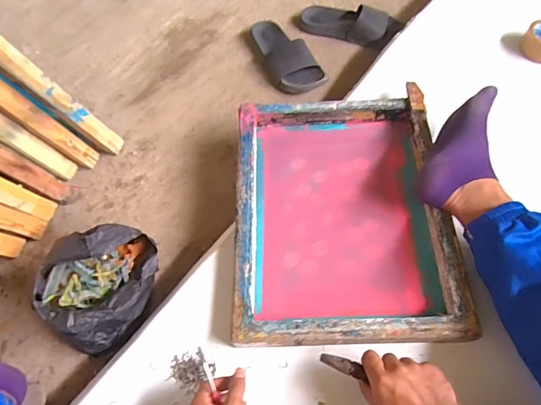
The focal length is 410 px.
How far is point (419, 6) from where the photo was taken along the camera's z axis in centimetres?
106.5

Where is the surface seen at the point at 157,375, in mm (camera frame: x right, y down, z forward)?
(-165, 253, 607)

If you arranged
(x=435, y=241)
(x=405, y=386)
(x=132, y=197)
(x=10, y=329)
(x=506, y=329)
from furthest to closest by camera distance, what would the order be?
1. (x=132, y=197)
2. (x=10, y=329)
3. (x=435, y=241)
4. (x=506, y=329)
5. (x=405, y=386)

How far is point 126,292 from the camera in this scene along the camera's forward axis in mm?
621

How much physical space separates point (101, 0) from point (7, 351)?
95.6cm

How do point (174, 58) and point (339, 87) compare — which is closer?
point (339, 87)

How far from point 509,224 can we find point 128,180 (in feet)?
2.30

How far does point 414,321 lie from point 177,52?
0.84 metres

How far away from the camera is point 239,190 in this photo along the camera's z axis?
0.72 m

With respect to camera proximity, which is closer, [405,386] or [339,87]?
[405,386]

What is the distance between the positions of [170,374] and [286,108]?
20.00 inches

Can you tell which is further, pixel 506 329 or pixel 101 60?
pixel 101 60

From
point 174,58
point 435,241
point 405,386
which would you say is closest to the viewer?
point 405,386

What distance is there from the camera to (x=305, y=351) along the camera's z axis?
0.60 m

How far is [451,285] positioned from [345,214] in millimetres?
205

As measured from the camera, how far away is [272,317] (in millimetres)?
634

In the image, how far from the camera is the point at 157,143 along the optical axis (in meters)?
0.92

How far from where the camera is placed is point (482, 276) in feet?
1.94

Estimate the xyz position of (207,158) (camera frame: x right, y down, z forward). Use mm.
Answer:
(-130, -92, 863)

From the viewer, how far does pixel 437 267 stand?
65.5 centimetres

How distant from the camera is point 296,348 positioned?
616mm

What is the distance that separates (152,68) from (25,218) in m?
0.48

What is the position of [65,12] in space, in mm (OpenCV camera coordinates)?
(-569, -531, 1167)
